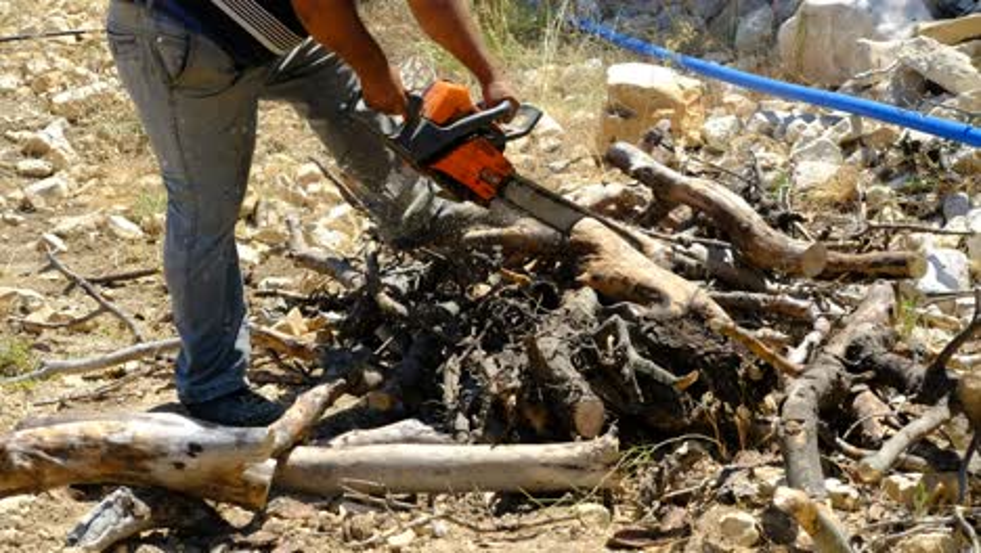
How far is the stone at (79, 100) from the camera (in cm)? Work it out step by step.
Edges: (51, 112), (115, 87)
Actual span ~ 32.2 cm
Span in pixels = sqrt((115 - 51)**2 + (112 - 87)**2) = 69 px
Focal length ~ 1350 px
Depth = focal length * actual span / span in pixels = 1350 * 32.2 / 69 = 630.0 cm
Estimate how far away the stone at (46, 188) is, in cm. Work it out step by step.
Edges: (23, 188), (69, 188)
Actual span ~ 19.1 cm
Span in pixels = 69 - 23 = 46 px
Depth = focal length * actual span / span in pixels = 1350 * 19.1 / 46 = 560.5 cm
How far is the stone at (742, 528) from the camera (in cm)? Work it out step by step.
Edges: (718, 528), (759, 528)
Actual span ~ 8.6 cm
Span in pixels = 759 - 718 = 41 px
Depth = focal length * actual span / span in pixels = 1350 * 8.6 / 41 = 283.2 cm
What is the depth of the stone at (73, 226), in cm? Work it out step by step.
Edges: (50, 232), (103, 216)
Actual span ~ 21.5 cm
Span in pixels = sqrt((103 - 50)**2 + (232 - 216)**2) = 55 px
Depth = focal length * actual span / span in pixels = 1350 * 21.5 / 55 = 527.7 cm
